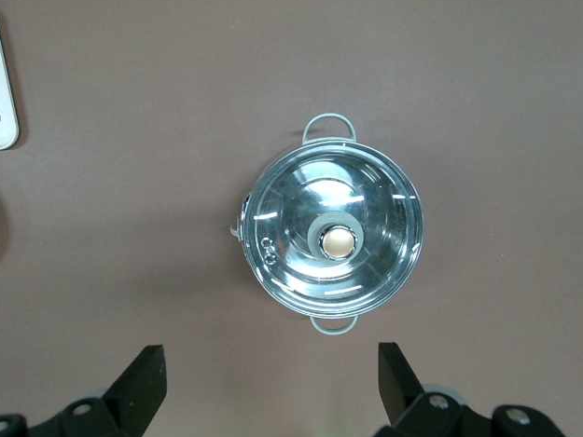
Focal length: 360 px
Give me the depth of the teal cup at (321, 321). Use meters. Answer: I can't tell, because I don't see any teal cup.
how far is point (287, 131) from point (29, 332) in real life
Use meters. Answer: 0.573 m or so.
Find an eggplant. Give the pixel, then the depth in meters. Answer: I can't spot any eggplant.
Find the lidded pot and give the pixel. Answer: (333, 238)
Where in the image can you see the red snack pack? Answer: The camera can't see the red snack pack from here.
